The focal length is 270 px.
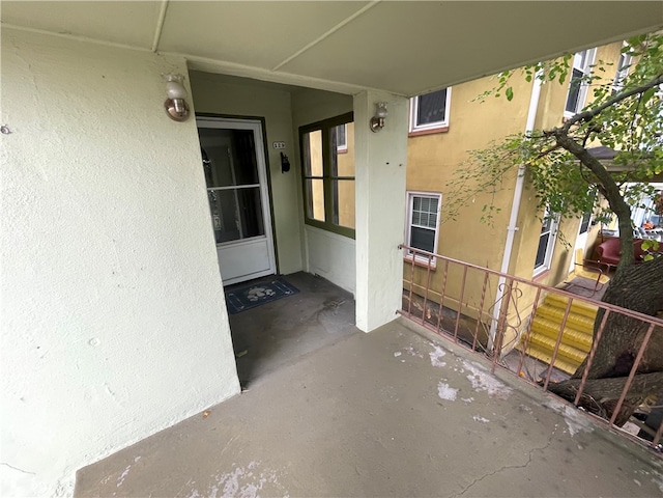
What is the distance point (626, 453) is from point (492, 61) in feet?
7.32

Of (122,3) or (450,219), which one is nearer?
(122,3)

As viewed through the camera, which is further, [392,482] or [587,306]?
[587,306]

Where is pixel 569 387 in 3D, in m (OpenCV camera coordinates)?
(2.17, 1.26, 2.43)

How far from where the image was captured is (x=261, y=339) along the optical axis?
2.48 meters

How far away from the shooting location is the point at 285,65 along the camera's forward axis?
4.88 ft

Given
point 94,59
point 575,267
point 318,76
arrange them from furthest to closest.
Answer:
point 575,267 → point 318,76 → point 94,59

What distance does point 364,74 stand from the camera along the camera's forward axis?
64.6 inches

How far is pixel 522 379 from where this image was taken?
1.89 m

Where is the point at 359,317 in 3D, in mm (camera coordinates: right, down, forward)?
(274, 662, 2551)

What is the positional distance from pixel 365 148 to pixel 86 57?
62.0 inches

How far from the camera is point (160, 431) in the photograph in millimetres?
1621

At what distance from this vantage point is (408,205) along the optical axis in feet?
16.7

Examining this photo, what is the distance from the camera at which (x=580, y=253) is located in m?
6.49

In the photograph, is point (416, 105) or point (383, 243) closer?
point (383, 243)

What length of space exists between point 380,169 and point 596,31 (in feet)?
4.16

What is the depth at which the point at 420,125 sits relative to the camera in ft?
15.5

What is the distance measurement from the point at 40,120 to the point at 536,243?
5.75 m

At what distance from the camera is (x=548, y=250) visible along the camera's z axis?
5262 millimetres

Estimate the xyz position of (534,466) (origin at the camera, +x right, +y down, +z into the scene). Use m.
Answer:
(1.06, 1.13, 1.38)

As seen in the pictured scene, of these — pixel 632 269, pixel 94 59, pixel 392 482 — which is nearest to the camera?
pixel 94 59

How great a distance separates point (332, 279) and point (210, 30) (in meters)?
2.86

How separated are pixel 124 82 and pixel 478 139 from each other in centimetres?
433
